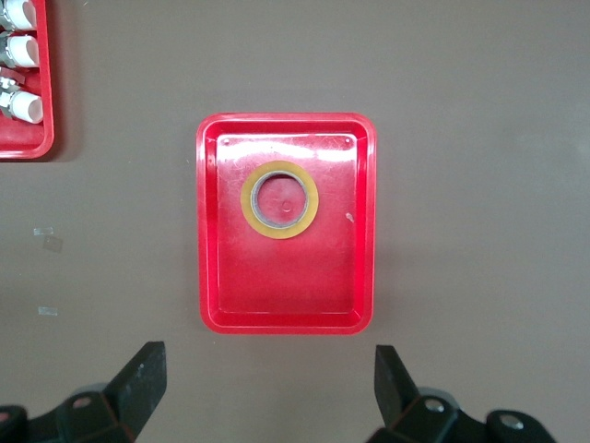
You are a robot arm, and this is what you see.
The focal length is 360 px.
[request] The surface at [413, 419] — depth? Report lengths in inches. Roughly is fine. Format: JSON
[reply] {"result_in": 4}
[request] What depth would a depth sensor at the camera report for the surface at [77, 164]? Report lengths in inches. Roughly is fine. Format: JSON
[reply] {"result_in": 22}
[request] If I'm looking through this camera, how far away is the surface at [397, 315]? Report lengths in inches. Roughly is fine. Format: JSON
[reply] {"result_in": 23}
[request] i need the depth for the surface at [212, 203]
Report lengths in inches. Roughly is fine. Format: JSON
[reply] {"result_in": 22}
